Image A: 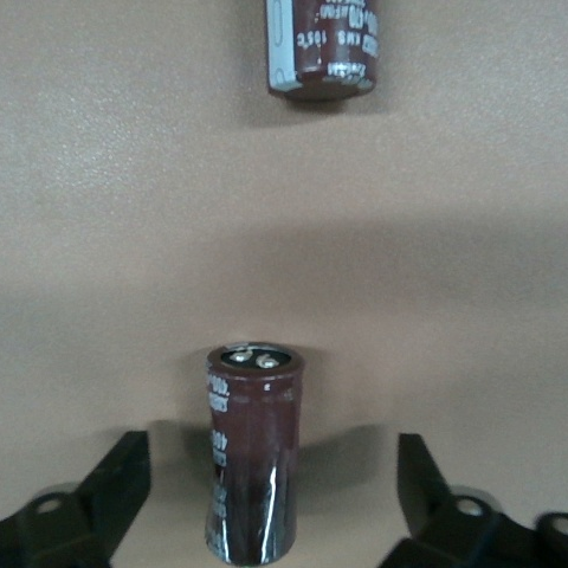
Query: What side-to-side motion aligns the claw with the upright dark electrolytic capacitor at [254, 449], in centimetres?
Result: Left by 0.3 cm
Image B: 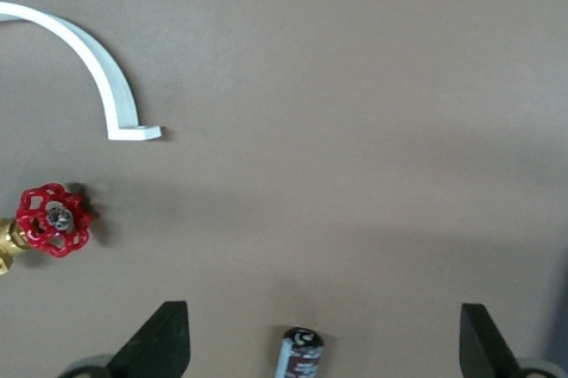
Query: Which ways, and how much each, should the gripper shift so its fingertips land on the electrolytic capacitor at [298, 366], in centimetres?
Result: Left by 2.8 cm / down by 10.1 cm / forward by 15.0 cm
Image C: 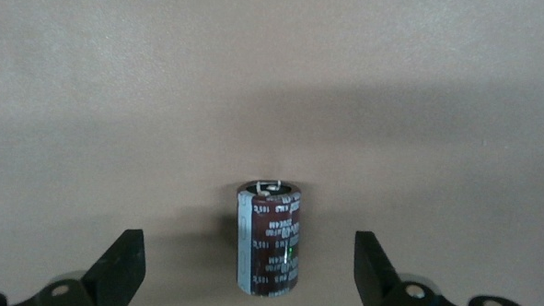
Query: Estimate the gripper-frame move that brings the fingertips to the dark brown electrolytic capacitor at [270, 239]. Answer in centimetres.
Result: Right by 1.0 cm / up by 0.9 cm / back by 0.7 cm
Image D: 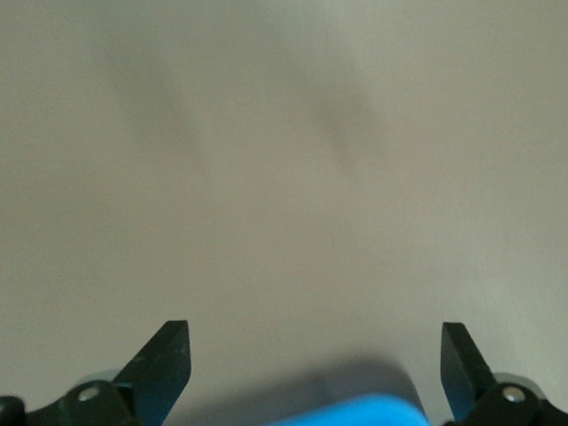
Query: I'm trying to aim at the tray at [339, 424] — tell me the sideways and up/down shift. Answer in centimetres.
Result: Right by 0.9 cm / down by 10.3 cm
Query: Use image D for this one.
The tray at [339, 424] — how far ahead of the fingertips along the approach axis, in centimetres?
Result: 10.2 cm
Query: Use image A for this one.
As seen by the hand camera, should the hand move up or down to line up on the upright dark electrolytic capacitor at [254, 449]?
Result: Up
